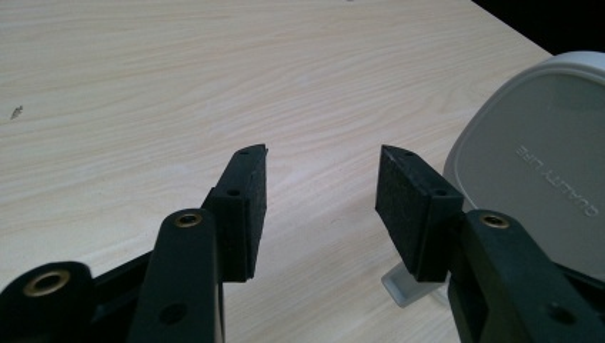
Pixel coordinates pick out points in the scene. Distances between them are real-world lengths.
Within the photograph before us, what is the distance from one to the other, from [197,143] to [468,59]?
15.41 inches

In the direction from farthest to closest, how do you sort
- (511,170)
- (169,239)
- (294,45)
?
(294,45) > (511,170) > (169,239)

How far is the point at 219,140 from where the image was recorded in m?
0.272

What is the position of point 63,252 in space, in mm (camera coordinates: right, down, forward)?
(-154, 53, 198)

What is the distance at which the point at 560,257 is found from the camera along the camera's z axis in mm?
118

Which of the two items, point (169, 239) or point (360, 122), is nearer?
point (169, 239)

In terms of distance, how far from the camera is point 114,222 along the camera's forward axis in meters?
0.215

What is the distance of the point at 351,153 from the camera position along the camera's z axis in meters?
0.290

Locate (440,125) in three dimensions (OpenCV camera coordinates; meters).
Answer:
(0.153, -0.050, 0.339)

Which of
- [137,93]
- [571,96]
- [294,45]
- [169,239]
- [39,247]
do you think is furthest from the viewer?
[294,45]

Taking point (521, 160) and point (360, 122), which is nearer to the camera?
point (521, 160)

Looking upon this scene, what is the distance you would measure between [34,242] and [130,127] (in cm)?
10.9

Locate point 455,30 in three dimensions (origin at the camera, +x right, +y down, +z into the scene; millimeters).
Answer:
(242, -218, 478)

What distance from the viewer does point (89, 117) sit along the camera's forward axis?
0.263 meters

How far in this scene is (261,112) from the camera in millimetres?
302

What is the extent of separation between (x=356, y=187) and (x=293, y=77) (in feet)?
0.493

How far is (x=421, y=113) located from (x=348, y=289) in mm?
220

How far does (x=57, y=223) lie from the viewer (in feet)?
0.683

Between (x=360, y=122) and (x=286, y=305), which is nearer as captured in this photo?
(x=286, y=305)

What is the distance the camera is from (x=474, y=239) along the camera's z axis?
69mm

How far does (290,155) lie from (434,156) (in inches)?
5.76

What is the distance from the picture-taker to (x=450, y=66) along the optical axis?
0.414 meters

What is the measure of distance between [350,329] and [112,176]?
20.5cm
